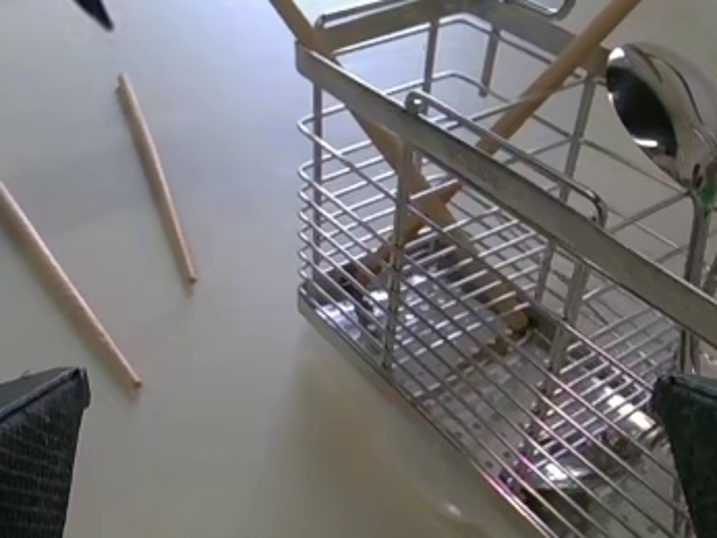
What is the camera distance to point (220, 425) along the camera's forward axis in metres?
0.333

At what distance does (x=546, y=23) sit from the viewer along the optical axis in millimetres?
296

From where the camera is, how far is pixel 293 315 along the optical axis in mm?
390

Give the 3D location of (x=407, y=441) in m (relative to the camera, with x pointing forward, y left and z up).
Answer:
(0.330, -0.019, -0.070)

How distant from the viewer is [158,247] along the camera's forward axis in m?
0.428

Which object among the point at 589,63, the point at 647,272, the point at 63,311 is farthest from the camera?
the point at 63,311

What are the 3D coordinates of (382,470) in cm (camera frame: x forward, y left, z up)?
(31.8, -0.9, -7.9)

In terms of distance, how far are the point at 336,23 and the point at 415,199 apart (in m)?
0.071

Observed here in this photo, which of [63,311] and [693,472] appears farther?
[63,311]

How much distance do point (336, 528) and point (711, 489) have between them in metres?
0.219

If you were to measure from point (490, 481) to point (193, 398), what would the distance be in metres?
0.127

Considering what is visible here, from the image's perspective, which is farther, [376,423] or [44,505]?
[376,423]

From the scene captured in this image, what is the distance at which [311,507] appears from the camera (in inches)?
11.89

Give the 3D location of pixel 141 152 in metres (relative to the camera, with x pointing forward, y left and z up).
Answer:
(0.502, 0.134, 0.072)

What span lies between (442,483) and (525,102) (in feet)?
0.470

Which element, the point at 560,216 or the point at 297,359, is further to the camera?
the point at 297,359

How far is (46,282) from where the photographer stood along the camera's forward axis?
40.2 centimetres

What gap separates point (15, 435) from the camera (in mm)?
75

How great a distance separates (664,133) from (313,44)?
123 mm

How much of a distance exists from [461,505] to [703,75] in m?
0.164

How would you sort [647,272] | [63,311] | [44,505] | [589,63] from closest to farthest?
1. [44,505]
2. [647,272]
3. [589,63]
4. [63,311]

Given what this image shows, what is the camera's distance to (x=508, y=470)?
31.1cm

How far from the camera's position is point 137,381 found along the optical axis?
34.7 centimetres
